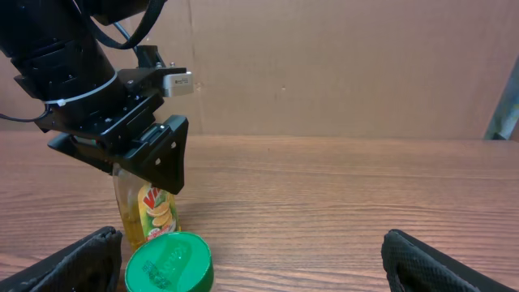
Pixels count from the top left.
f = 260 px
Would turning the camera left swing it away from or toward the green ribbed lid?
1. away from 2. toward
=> 2. toward
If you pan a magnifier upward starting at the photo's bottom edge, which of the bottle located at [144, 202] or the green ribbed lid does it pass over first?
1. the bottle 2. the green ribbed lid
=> 2. the green ribbed lid
